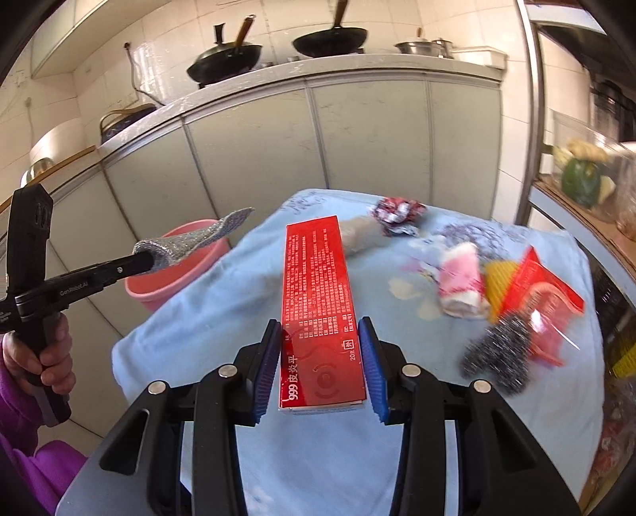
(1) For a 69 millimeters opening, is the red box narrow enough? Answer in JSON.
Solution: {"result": true}
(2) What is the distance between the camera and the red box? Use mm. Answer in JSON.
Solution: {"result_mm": 126}
